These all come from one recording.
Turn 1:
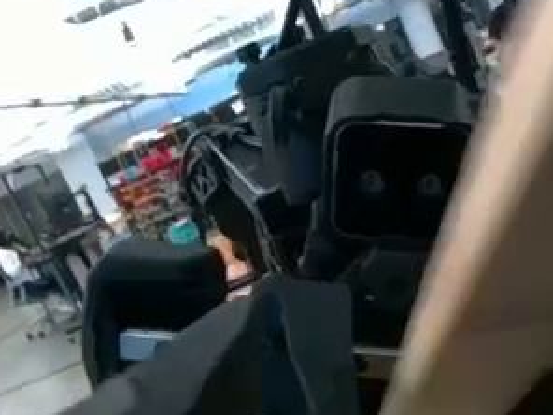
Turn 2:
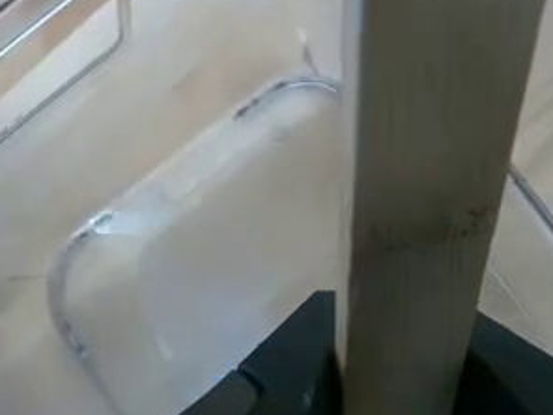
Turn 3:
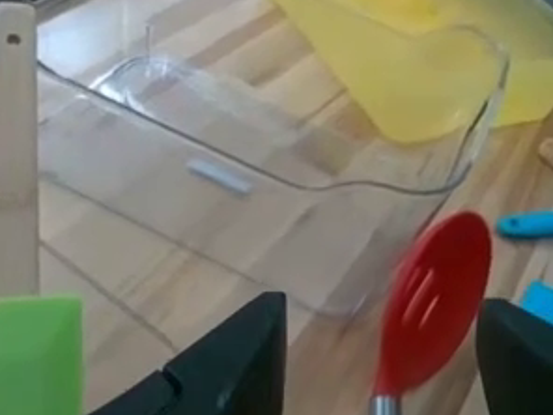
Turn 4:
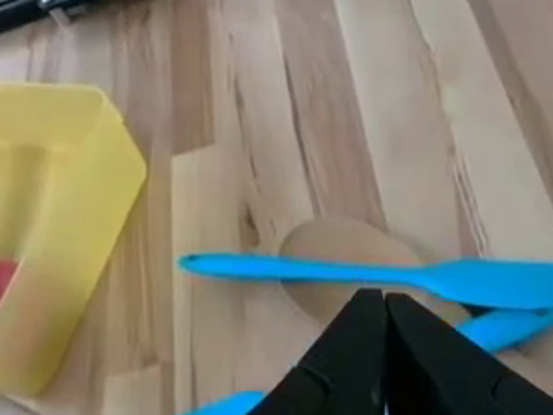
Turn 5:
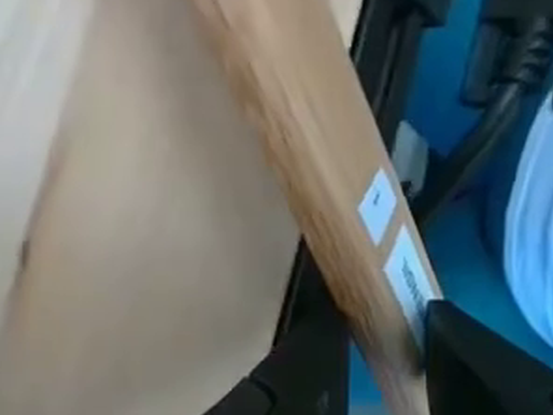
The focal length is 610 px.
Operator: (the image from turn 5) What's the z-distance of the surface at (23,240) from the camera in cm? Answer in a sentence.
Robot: From the lens, the surface at (23,240) is about 7.8 cm away.
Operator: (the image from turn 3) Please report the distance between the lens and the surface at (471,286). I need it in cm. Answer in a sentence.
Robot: The depth of the surface at (471,286) is 32.4 cm.
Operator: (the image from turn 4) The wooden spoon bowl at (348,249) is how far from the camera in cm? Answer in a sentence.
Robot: The wooden spoon bowl at (348,249) is at a depth of 33.4 cm.
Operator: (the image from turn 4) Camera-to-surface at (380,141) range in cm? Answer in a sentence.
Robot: The surface at (380,141) lies at roughly 36.9 cm from the camera.
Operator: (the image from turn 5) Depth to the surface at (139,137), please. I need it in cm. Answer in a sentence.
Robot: From where the picture was taken, the surface at (139,137) is about 8.9 cm away.
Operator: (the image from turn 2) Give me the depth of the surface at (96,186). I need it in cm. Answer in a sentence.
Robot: The surface at (96,186) is at a depth of 24.9 cm.
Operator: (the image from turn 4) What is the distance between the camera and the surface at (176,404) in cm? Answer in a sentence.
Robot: The surface at (176,404) appears at a camera distance of 32.7 cm.
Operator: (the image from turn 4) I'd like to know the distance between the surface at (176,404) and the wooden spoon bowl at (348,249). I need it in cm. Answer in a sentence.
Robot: Going straight from the surface at (176,404) to the wooden spoon bowl at (348,249) covers 12.5 cm.
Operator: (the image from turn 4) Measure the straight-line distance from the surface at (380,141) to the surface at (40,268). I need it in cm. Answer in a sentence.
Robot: From the surface at (380,141) to the surface at (40,268) it is 20.8 cm.
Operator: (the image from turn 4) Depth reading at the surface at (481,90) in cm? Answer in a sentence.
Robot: The camera is separated from the surface at (481,90) by 36.3 cm.
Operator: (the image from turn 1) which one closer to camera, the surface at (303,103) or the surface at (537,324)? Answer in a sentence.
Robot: Of the surface at (303,103) and the surface at (537,324), the shallower in depth is the surface at (537,324).
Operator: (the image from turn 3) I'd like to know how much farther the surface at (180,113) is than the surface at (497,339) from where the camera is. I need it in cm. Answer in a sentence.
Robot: Along the optical axis, the surface at (180,113) is offset behind the surface at (497,339) by 33.6 cm.
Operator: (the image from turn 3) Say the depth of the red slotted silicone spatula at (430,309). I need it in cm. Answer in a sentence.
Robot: Along the camera's viewing axis, the red slotted silicone spatula at (430,309) is 30.6 cm out.
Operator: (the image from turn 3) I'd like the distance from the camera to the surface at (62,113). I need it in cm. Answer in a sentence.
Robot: The surface at (62,113) appears at a camera distance of 40.5 cm.
